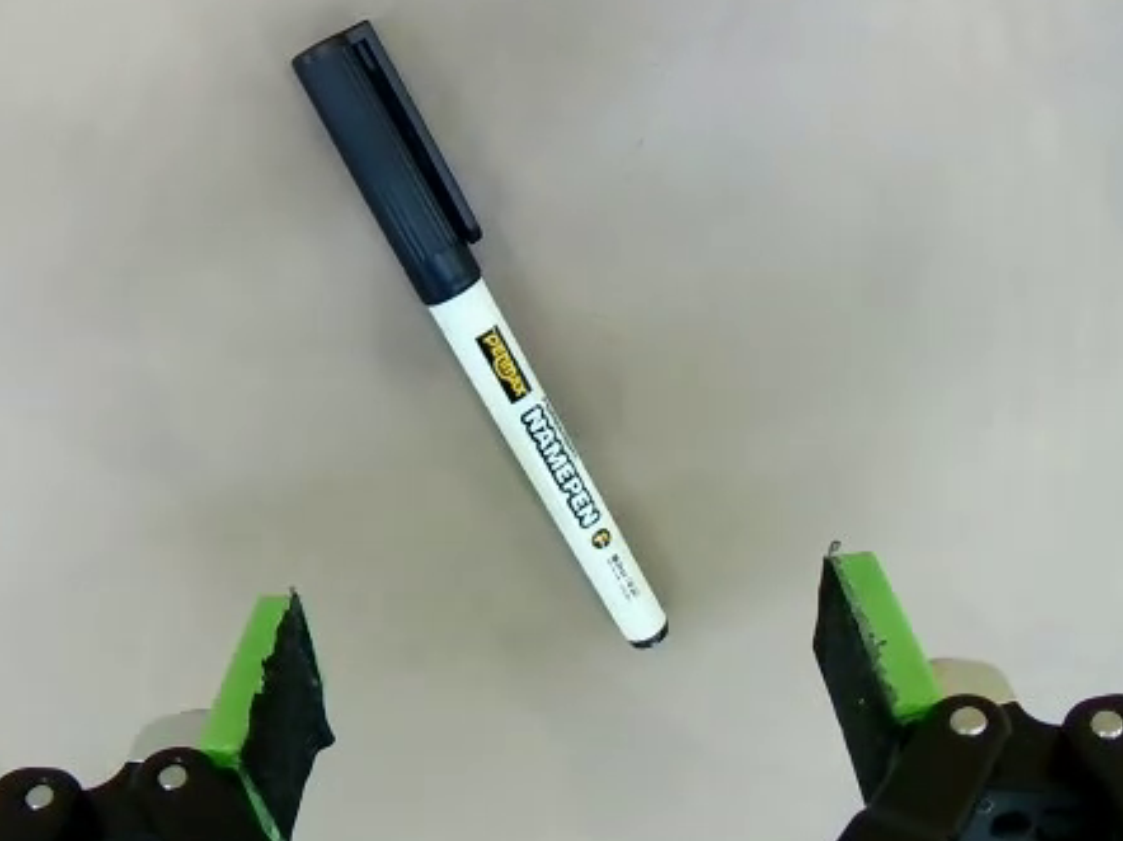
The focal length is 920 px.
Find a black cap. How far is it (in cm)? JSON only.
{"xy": [356, 90], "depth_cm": 15.4}
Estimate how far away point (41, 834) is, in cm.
8.2
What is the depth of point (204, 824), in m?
0.09
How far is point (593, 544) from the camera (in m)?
0.18
